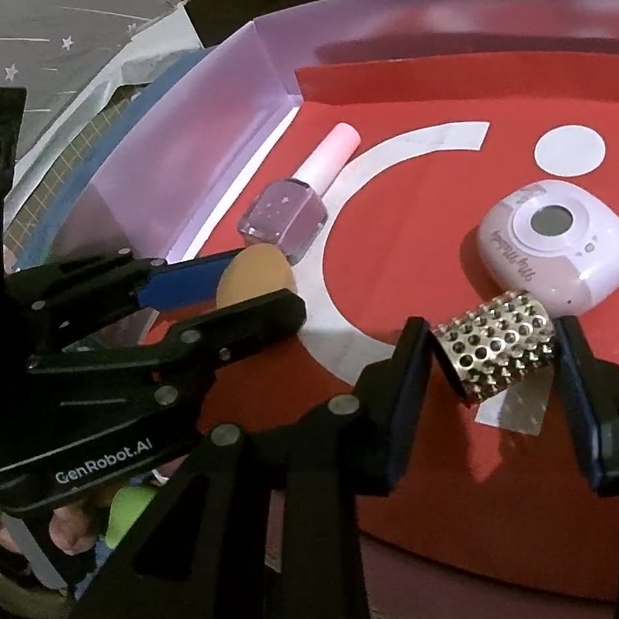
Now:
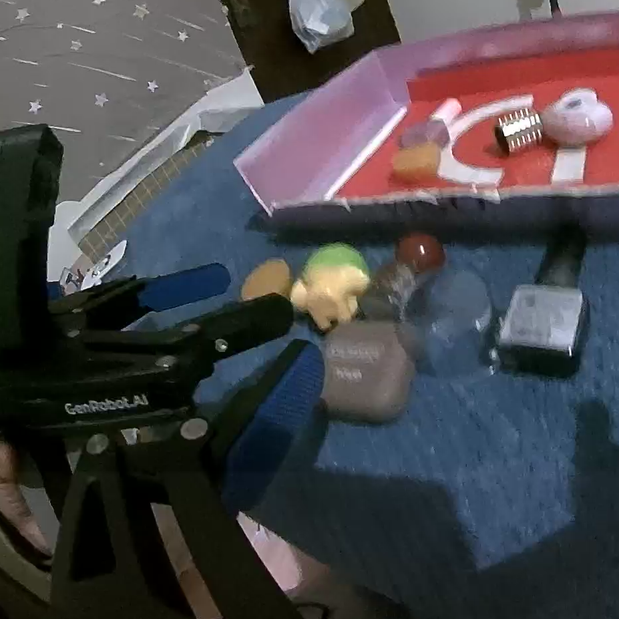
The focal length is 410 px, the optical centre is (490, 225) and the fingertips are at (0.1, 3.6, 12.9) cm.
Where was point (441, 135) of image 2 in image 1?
[303, 220]
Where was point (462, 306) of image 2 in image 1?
out of view
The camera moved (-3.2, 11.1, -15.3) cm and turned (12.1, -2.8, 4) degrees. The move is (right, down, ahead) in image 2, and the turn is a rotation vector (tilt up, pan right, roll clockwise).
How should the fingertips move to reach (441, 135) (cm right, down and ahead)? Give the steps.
Match in image 1: (303, 220)
Lens distortion: large, but it mostly cancels out here
With the camera's turn undone = (303, 220) rotated by (-12.1, 2.8, -4) degrees = (326, 319)
Disparity in y = 319 - 135 = 184 px
Pixels from centre = 319 - 225 = 94 px
Depth = (focal length * move down - pixels from centre * move ahead) / disparity = (410 * 11.1 - 94 * (-15.3)) / 184 = (4551 - (-1438.2)) / 184 = 5989.2 / 184 = 32.5 cm
Right of the camera ≈ -4.0 cm
Down from the camera ≈ -7.3 cm
From the fingertips = (right, down, depth) - fingertips = (-4.0, -7.3, 32.5) - (0.1, 3.6, 12.9) = (-4.1, -10.9, 19.6) cm
Is that point where the fingertips would close? no
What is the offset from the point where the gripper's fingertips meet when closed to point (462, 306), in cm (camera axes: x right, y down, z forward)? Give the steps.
Match in image 1: out of view, so can't triangulate
Estimated depth ≈ 16.0 cm
Right of the camera = (x - centre x) * depth / focal length = (462 - 490) * 16.0 / 410 = -1.1 cm
Down from the camera = (y - centre y) * depth / focal length = (306 - 225) * 16.0 / 410 = 3.2 cm
From the fingertips = (right, down, depth) - fingertips = (-1.1, 3.2, 16.0) - (0.1, 3.6, 12.9) = (-1.2, -0.4, 3.1) cm
Is that point where the fingertips would close? no
